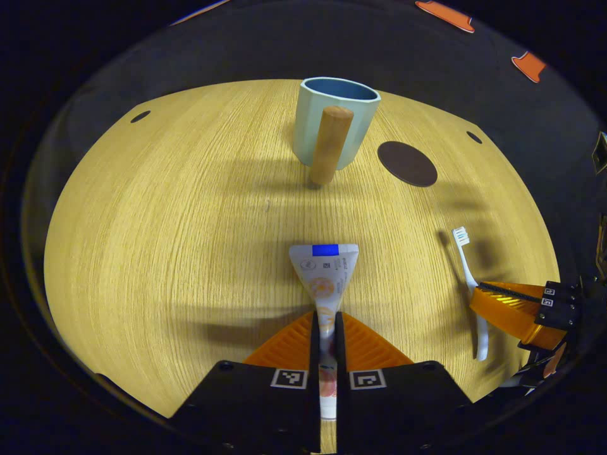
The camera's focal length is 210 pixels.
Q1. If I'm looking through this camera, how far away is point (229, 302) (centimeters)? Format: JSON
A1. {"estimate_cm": 15.3}

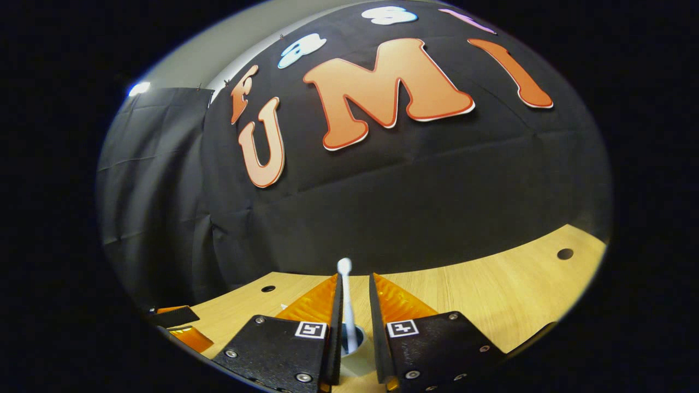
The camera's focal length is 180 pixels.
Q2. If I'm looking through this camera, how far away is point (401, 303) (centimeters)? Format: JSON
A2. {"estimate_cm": 9.1}

